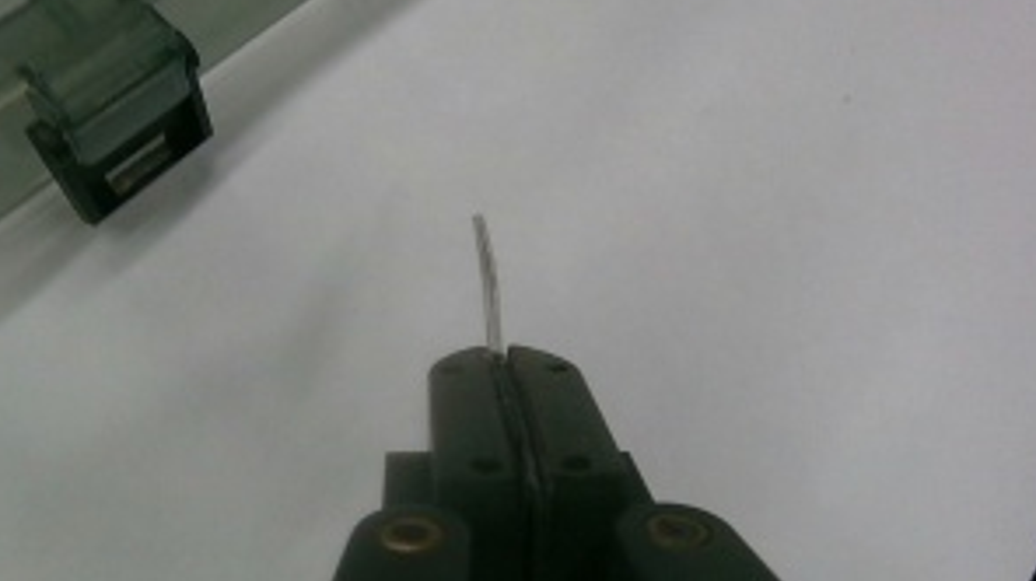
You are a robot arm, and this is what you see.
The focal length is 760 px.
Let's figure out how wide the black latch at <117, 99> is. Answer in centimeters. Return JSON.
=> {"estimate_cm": 2.6}
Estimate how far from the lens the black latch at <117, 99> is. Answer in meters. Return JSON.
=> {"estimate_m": 0.109}
